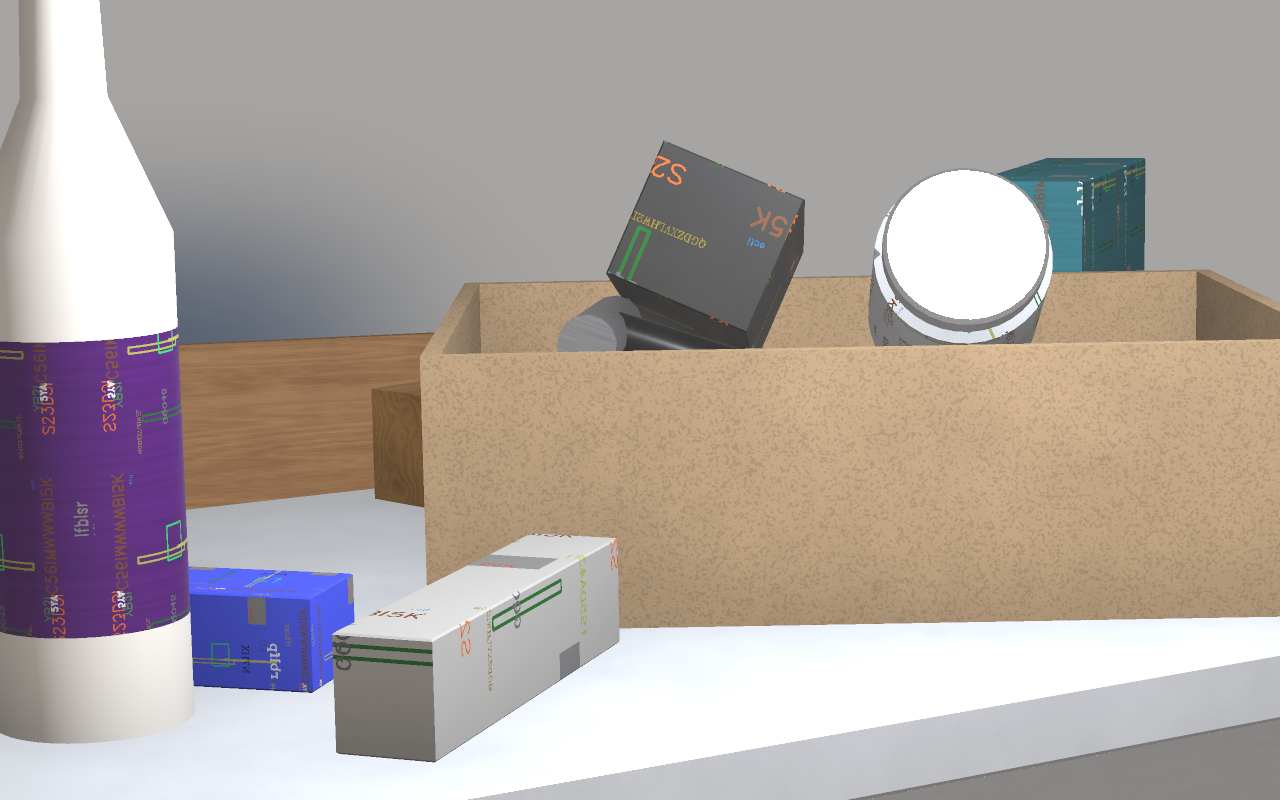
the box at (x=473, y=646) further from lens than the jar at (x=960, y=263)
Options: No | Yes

No

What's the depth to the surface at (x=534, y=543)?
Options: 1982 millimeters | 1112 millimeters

1112 millimeters

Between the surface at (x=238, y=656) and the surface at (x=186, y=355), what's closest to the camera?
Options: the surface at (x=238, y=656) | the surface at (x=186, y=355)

the surface at (x=238, y=656)

